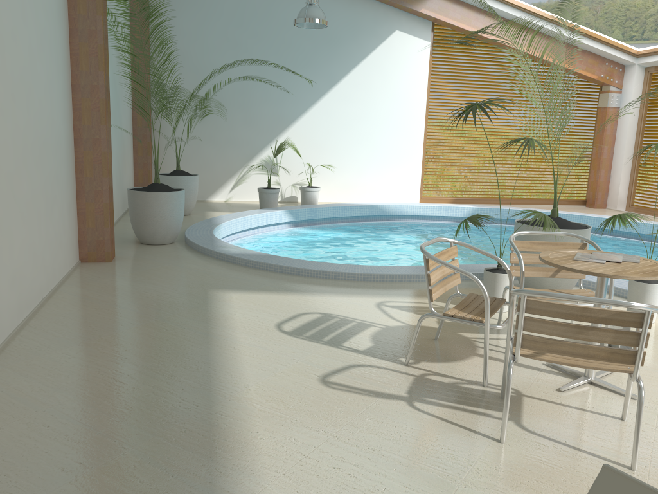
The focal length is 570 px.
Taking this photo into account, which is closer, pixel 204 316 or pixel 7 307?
pixel 7 307

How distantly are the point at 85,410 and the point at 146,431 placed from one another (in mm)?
395

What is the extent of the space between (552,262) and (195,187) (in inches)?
272

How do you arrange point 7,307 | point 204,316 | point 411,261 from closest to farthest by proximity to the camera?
point 7,307
point 204,316
point 411,261

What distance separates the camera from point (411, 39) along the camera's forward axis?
11.3m

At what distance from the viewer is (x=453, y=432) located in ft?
8.84

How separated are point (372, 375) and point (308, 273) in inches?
91.8

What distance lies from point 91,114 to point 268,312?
277 cm

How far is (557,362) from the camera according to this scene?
8.79ft

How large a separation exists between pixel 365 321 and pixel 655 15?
16221 millimetres

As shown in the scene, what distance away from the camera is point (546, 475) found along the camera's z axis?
238 centimetres

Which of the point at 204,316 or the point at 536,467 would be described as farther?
the point at 204,316

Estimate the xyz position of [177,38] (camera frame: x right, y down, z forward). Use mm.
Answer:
(-2776, -3797, 10409)

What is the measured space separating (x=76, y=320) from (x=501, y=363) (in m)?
2.90

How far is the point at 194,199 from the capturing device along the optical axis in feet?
30.0

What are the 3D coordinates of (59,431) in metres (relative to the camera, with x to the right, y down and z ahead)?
(-1.21, 0.83, 2.56)

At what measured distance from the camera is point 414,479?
231 centimetres

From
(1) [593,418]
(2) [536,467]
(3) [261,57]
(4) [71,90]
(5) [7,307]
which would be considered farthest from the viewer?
(3) [261,57]

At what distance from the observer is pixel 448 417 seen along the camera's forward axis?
284 centimetres

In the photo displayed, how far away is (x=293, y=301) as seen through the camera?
185 inches

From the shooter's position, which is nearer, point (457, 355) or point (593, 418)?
point (593, 418)

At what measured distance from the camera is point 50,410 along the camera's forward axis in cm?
275

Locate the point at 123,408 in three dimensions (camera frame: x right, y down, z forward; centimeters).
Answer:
(-101, 79, 279)
